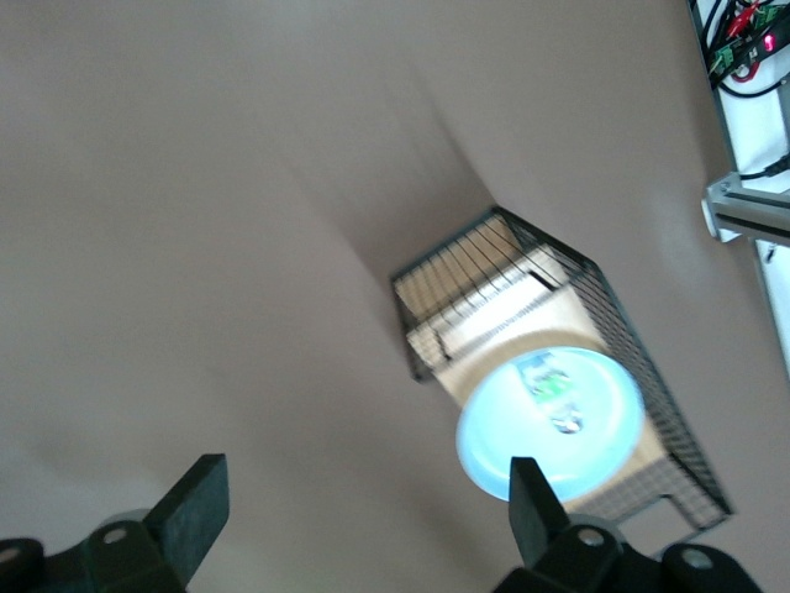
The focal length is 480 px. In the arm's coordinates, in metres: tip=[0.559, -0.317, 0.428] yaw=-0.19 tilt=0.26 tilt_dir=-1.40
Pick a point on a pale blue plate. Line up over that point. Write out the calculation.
Pale blue plate: pixel (503, 425)
Going straight down, the gripper lands at: (356, 239)
Gap right in the image ≈ 0.140 m
Gap up in the image ≈ -0.169 m
Image right, in the arm's axes = (cos(yaw), sin(yaw)) = (cos(-0.19), sin(-0.19)) = (0.982, -0.189)
Image up, in the arm's axes = (-sin(yaw), cos(yaw)) = (0.189, 0.982)
Move = gap right × image right + gap up × image up = 0.140 × (0.982, -0.189) + (-0.169) × (0.189, 0.982) = (0.106, -0.192) m
Goal = tip + move = (0.559, -0.317) + (0.106, -0.192) = (0.665, -0.509) m
Distance to move = √(0.106² + (-0.192)²) = 0.219 m
Lined up before the move (within 0.02 m)? 0.219 ≥ 0.02, so no
